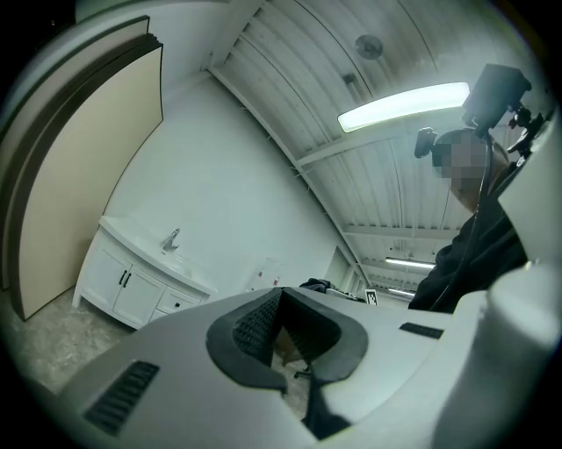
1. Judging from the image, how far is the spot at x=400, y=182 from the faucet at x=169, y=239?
2.99 m
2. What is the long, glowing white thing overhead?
A ceiling light
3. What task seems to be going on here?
Someone wearing head-mounted gear is near the gripper, but it isn't clear what task they are doing.
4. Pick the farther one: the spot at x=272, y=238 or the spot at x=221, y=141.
The spot at x=272, y=238
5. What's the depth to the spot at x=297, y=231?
2.31 m
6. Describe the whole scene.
A fisheye view shows a pale gripper with dark jaws in a room with white walls and a ribbed white ceiling. On the left are a tall beige panel and a white cabinet with a sink faucet. On the right, a person in dark clothes with equipment on their head is beside the gripper, and bright lights hang above.
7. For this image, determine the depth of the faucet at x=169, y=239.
1.14 m
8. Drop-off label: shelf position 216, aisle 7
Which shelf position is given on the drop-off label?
The label gives shelf position 216.
